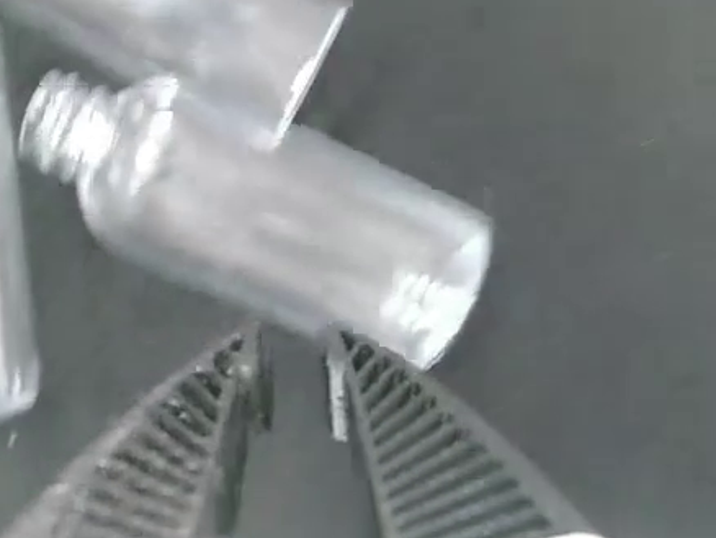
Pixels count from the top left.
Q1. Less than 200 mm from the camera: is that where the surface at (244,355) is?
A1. Yes

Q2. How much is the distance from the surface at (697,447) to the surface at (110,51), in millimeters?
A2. Around 194 mm.

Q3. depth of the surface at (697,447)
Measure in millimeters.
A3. Estimated at 219 mm.

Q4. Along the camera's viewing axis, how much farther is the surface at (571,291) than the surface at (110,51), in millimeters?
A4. 43 mm, approximately.

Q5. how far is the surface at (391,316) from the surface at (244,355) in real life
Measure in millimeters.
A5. Around 56 mm.

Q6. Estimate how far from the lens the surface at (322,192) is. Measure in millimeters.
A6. Approximately 169 mm.

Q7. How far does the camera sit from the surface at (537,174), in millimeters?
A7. 228 mm from the camera.

